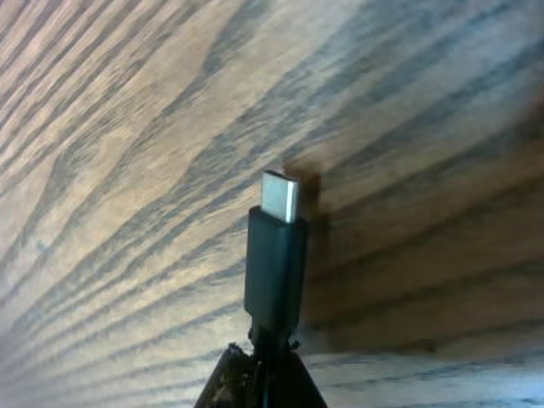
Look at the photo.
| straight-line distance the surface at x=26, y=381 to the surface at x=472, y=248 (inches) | 8.8 |
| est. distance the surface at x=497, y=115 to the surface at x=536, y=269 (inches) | 1.0 |
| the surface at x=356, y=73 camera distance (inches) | 2.8 |
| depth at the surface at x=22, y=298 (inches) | 6.9 |
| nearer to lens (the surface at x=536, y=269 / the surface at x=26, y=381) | surface at x=536, y=269 |
